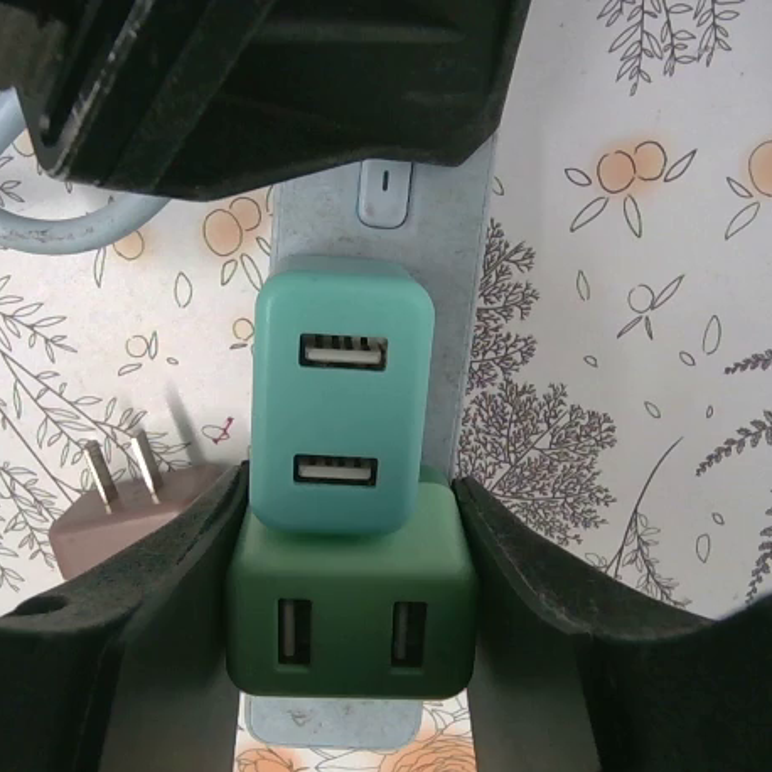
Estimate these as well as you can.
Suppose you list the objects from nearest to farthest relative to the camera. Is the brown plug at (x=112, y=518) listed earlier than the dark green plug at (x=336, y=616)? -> No
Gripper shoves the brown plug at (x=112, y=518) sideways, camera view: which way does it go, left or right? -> Left
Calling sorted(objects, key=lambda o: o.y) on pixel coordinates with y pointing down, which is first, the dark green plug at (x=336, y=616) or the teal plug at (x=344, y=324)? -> The teal plug
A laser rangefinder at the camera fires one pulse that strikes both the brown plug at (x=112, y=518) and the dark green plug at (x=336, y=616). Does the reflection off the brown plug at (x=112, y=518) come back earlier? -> No
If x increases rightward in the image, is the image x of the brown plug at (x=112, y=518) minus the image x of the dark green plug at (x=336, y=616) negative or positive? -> Negative
